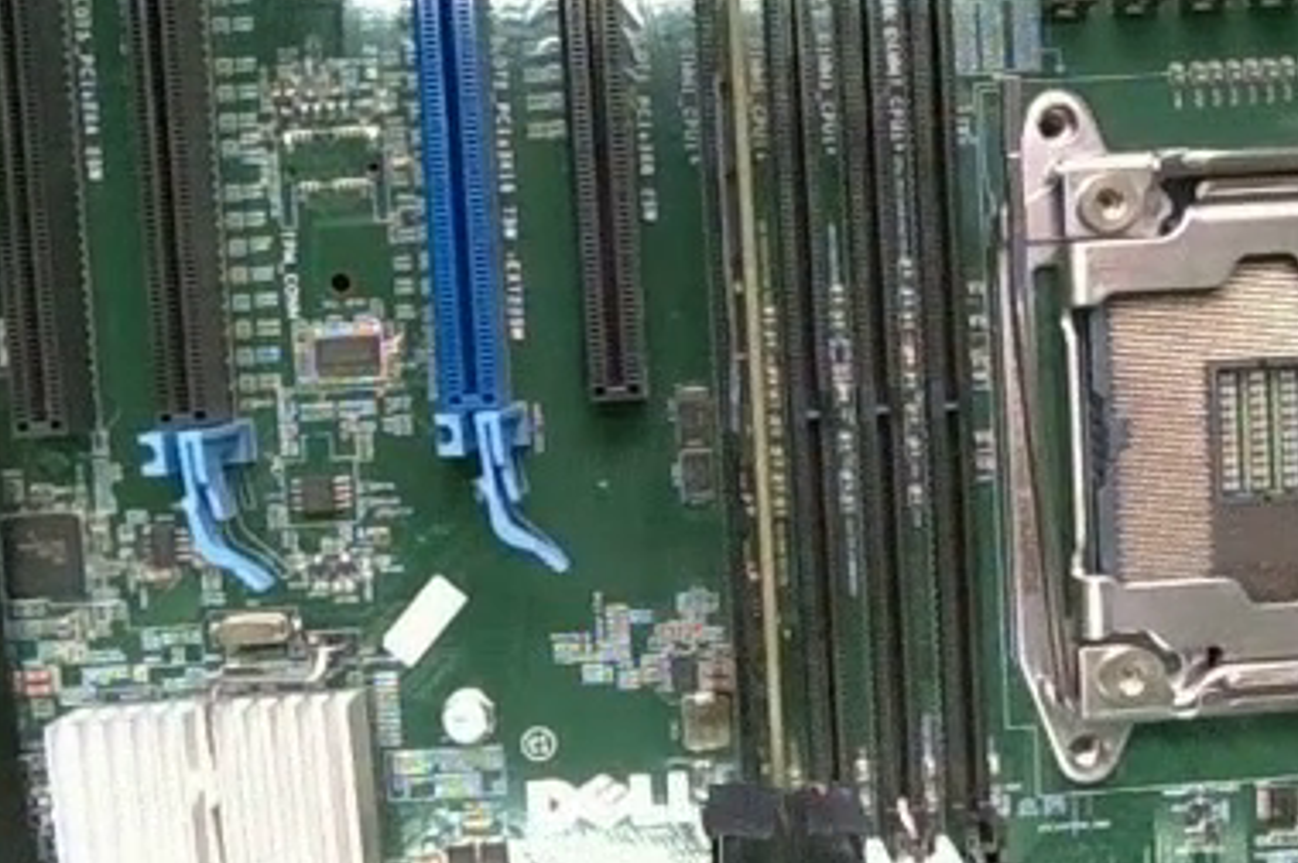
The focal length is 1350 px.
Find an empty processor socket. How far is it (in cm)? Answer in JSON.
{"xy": [1272, 419], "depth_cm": 20.4}
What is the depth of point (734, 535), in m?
0.203
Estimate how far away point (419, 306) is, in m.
0.202
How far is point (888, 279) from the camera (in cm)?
20.1
